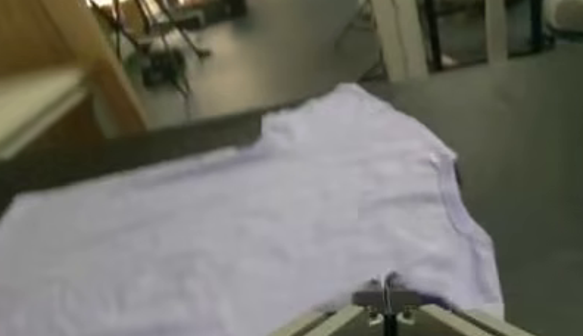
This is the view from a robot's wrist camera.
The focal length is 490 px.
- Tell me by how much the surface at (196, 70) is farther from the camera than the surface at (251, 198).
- 135.4 in
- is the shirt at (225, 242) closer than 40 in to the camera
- yes
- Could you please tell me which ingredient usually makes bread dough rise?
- Yeast
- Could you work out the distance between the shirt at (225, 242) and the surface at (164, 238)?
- 3.2 in
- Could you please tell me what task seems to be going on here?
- Handling or folding a garment
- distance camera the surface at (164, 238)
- 20.9 in
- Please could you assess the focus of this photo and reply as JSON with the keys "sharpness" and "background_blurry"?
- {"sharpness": "soft", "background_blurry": true}
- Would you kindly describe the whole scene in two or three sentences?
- A pale, slightly lavender T-shirt is spread out on a dark surface, with the gripper's jaws at the bottom edge of the view. Beyond the surface there is a grey floor with some dark stands or legs, and wooden furniture is at the left.
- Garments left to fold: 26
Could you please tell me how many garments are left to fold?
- There are 26 garments left to fold.
